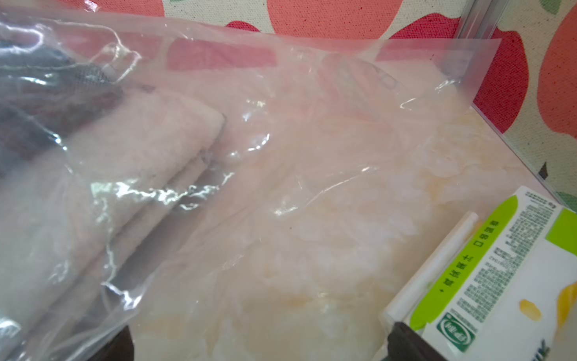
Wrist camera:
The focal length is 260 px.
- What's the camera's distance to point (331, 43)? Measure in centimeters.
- 42.5cm or so.
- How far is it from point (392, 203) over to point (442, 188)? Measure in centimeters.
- They're about 5.0cm apart.
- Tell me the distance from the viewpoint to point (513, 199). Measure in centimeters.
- Roughly 19.3cm from the viewpoint.
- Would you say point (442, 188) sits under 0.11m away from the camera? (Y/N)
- N
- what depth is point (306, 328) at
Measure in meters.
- Depth: 0.162m.
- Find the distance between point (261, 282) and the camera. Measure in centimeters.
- Depth: 17.7cm.
